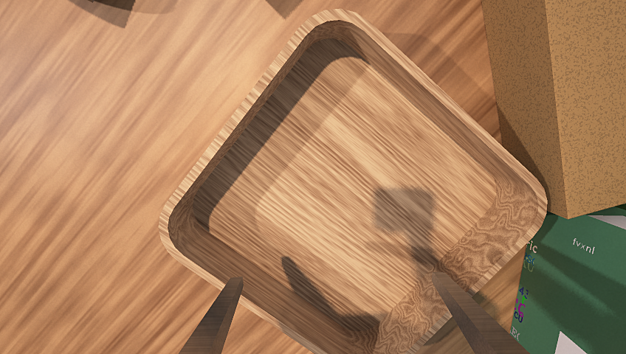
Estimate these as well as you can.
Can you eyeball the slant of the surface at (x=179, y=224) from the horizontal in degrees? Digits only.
90
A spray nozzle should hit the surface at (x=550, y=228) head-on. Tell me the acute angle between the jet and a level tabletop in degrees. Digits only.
0
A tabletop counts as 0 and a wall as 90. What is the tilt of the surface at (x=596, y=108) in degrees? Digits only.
0
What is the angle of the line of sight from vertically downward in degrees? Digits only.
12
